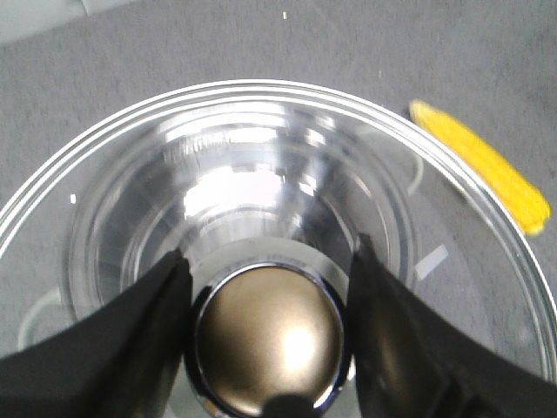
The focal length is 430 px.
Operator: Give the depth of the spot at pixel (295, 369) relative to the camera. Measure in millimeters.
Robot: ~102 millimeters
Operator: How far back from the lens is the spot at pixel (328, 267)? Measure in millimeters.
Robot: ~124 millimeters
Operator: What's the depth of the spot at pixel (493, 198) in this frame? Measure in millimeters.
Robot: ~166 millimeters
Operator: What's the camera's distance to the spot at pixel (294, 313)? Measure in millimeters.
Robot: ~107 millimeters
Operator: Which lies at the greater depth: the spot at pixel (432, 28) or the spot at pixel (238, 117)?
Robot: the spot at pixel (432, 28)
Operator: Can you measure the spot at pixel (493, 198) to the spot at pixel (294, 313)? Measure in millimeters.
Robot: ~102 millimeters
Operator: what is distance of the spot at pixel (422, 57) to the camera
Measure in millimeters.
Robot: ~554 millimeters
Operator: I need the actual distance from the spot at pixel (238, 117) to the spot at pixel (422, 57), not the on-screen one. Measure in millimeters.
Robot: ~434 millimeters
